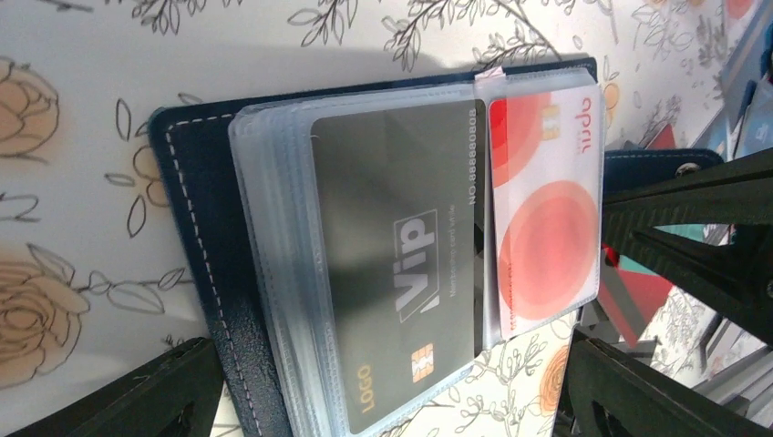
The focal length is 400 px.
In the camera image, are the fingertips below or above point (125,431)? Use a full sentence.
In the camera image, the fingertips are above point (125,431).
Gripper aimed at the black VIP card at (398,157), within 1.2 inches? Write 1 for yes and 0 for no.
0
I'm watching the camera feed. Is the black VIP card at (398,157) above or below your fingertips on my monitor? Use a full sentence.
The black VIP card at (398,157) appears above the fingertips in the photo.
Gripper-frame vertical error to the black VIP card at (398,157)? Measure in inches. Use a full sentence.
For the arm to point straight at the black VIP card at (398,157), its up/down shift in the gripper's own frame is 1.8 inches up.
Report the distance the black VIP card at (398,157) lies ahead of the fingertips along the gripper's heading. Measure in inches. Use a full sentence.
Moving straight along its axis, the tool tip reaches the level of the black VIP card at (398,157) after 0.8 inches.
